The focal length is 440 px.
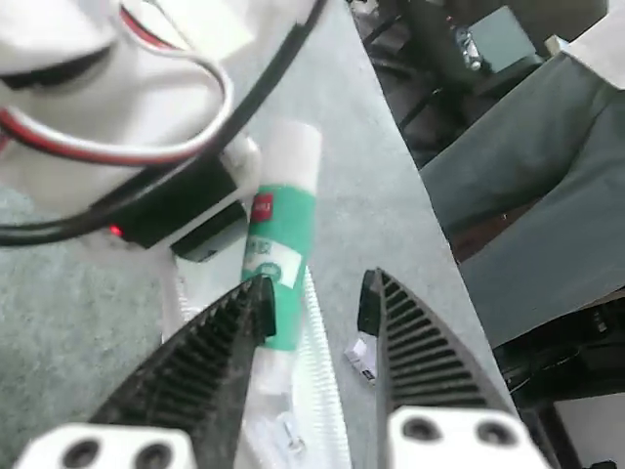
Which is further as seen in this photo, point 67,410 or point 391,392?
point 67,410

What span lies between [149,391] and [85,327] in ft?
0.776

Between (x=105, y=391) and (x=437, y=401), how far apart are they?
0.863 ft

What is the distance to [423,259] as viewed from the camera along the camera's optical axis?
532 millimetres

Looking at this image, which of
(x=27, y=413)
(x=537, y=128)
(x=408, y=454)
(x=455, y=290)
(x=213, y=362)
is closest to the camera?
(x=408, y=454)

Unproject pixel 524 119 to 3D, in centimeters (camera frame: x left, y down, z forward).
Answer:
(-35.4, -17.8, 72.3)

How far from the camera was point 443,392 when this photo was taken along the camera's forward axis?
3.42 inches

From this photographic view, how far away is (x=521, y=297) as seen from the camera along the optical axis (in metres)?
0.764

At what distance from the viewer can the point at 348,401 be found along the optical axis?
0.386 metres

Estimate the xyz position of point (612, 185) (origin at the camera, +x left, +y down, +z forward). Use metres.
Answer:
(-0.438, -0.063, 0.636)

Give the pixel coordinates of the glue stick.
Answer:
(281, 225)

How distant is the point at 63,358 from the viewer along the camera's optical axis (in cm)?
28.1

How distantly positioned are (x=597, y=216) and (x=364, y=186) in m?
0.381

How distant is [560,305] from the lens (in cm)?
73.8

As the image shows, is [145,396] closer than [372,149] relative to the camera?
Yes

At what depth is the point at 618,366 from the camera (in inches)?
52.76

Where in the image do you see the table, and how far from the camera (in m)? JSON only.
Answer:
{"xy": [391, 215], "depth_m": 0.535}

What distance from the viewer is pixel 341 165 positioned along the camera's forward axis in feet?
1.717

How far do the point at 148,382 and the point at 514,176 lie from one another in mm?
783
